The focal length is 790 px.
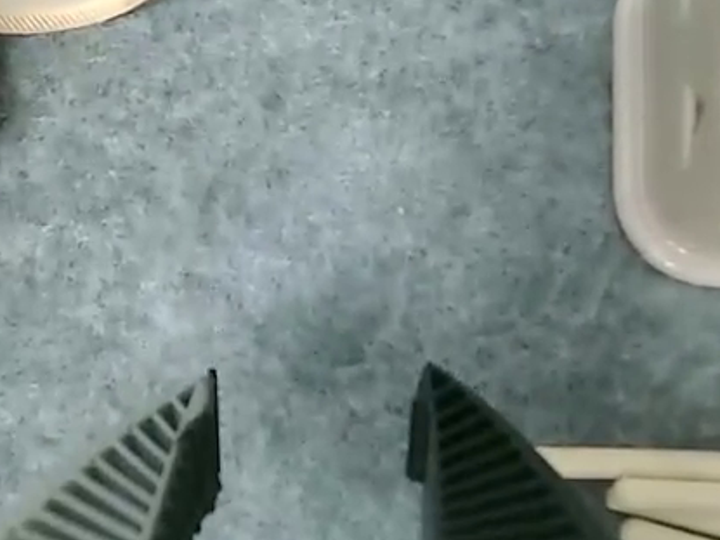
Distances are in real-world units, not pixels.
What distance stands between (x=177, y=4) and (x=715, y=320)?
12.2 centimetres

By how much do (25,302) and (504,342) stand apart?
9.7 centimetres

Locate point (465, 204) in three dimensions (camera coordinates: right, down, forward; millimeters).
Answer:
(21, -13, 157)

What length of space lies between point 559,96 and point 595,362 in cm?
5.2

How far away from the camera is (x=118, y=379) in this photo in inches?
6.13

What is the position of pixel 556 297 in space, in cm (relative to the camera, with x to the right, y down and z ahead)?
(3.7, 0.5, 15.6)

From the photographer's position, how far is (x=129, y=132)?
0.158 metres

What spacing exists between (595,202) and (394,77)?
0.151 feet

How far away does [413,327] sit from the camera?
0.155 meters

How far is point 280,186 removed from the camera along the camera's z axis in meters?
0.157

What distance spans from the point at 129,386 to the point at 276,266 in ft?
0.125

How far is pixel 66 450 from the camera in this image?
15.4cm

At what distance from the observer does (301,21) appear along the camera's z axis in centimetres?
16.0

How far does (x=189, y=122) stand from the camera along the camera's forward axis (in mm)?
158

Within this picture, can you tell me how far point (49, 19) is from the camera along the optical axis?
0.536 feet

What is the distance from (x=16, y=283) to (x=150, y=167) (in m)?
0.037

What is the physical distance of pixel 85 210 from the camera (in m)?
0.158

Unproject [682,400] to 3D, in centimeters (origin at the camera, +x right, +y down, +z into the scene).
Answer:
(6.0, 2.4, 15.5)
